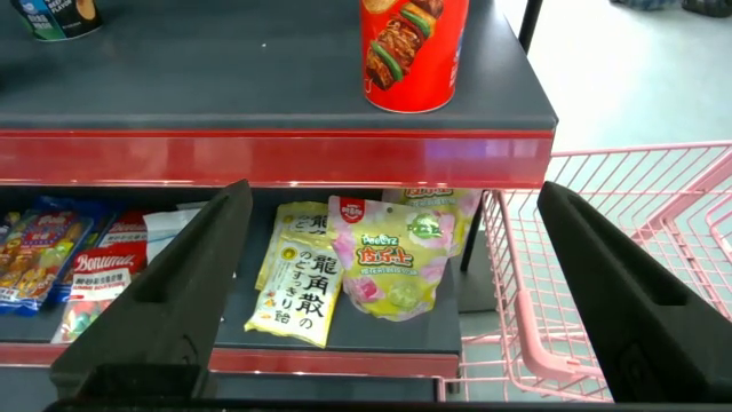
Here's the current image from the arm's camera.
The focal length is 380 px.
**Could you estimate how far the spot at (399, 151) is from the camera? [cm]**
25.0 centimeters

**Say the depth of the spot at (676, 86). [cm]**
205.5 centimeters

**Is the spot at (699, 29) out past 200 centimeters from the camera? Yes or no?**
yes

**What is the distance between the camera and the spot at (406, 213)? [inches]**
19.5 inches

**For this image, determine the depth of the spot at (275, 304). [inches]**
23.4 inches

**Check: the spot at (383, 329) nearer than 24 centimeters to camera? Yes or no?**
no

